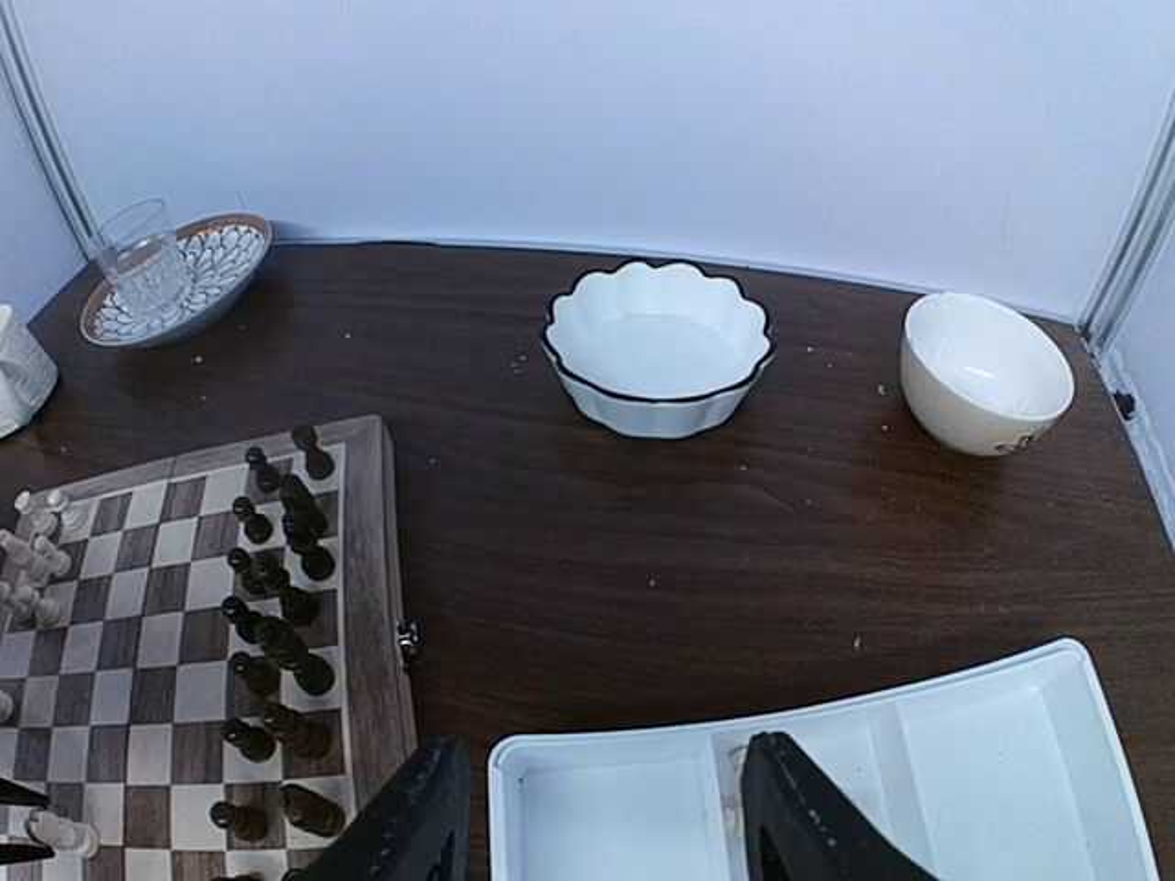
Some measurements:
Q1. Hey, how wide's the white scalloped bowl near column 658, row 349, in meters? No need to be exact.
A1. 0.13 m.

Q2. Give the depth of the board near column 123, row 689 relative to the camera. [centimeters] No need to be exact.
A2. 23 cm.

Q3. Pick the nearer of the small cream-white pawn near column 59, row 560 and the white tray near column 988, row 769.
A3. The white tray.

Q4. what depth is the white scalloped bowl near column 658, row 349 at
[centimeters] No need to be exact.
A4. 41 cm.

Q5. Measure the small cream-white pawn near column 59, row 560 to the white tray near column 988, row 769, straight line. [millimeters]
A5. 510 mm.

